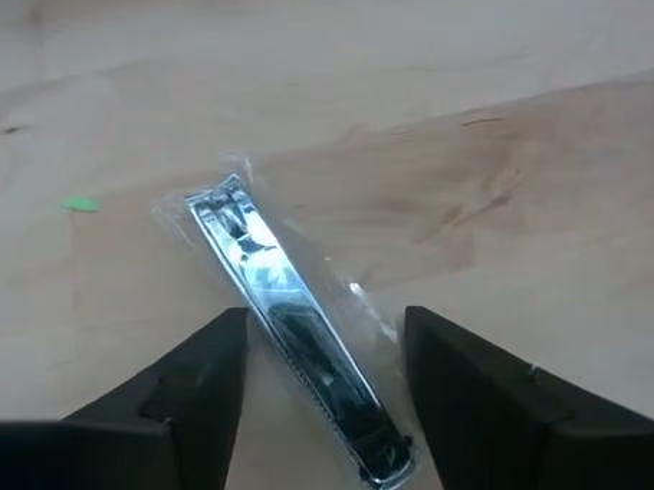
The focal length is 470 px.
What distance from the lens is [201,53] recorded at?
0.127 metres

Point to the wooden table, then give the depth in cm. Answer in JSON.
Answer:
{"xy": [518, 173], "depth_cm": 11.6}

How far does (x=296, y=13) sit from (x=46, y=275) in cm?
9.7

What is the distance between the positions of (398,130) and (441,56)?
2.6 centimetres

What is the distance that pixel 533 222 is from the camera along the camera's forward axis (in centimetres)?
11.2

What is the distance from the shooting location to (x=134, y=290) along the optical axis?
10.4 centimetres

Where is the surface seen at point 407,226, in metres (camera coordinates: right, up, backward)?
(0.019, 0.004, -0.111)

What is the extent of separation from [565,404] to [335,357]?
43 millimetres

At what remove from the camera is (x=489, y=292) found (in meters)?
0.106

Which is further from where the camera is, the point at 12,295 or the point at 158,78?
the point at 158,78

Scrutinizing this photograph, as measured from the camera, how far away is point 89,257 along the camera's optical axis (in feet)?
0.351

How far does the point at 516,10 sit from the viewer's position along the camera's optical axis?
0.133 meters

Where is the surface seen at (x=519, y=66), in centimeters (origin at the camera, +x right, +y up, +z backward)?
(5.1, 4.7, -12.7)

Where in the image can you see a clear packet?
(260, 265)

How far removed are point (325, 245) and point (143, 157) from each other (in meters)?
0.052

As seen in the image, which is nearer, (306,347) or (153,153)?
(306,347)

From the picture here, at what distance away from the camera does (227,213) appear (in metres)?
0.105

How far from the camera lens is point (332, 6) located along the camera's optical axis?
133 millimetres
